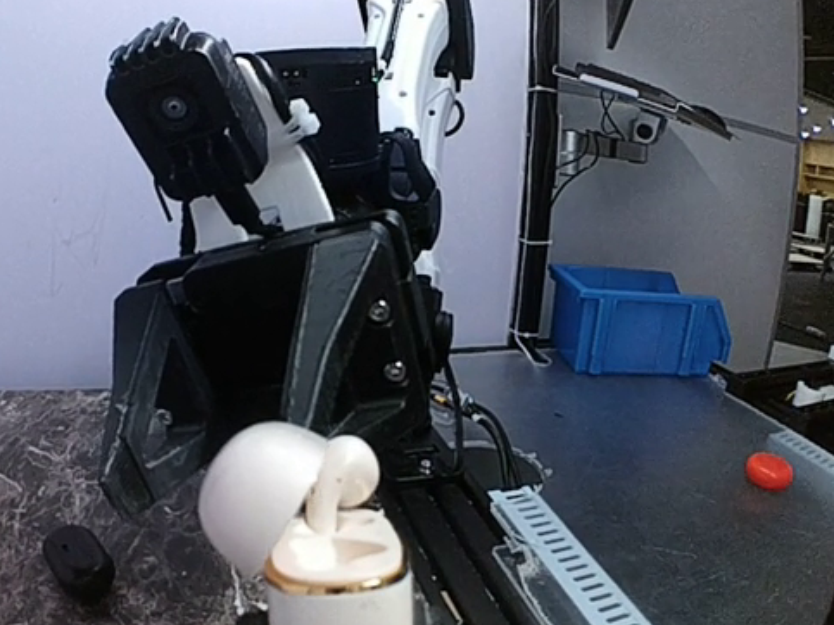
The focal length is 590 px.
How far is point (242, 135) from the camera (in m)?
0.164
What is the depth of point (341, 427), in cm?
17.1
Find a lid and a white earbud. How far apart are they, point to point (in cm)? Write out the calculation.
Lid: at (261, 475), depth ≈ 8.0 cm
White earbud: at (346, 484), depth ≈ 8.2 cm
Gap in the image plane ≈ 1.2 cm
Depth gap = 8.2 − 8.0 = 0.2 cm
Total distance = √(gap in the image plane² + depth gap²) = √(1.2² + 0.2²) = 1.2 cm
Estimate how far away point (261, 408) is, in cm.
21.0
